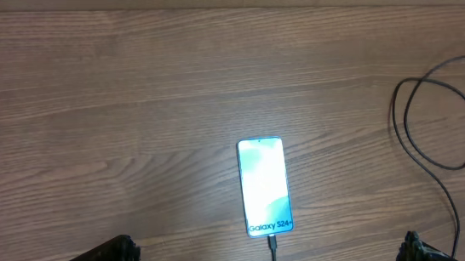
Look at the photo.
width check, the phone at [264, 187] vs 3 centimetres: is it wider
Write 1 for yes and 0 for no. 1
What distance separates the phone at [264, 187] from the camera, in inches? about 17.8 inches
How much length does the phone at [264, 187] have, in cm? about 15.9 centimetres
